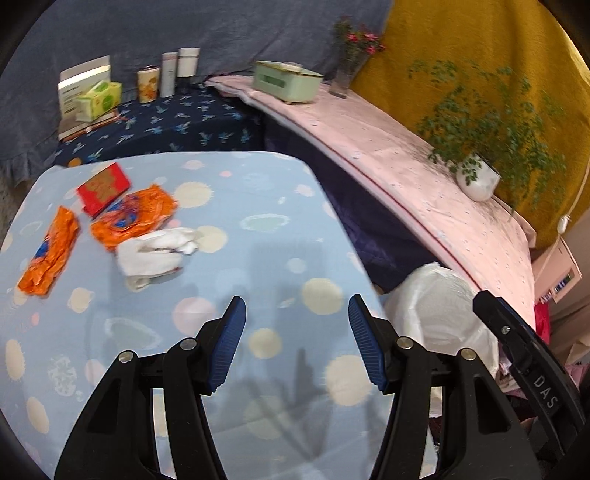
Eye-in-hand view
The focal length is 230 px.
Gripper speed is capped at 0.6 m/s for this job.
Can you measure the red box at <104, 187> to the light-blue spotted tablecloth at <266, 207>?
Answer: Roughly 262 mm.
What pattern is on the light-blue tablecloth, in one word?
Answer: Dots
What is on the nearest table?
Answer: A red packet, two orange packages and a crumpled white item
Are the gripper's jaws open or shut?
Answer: The gripper's jaws are open.
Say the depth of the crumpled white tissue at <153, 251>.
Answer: Roughly 220 mm.
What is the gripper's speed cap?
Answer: The gripper's speed is capped at 0.6 m/s.
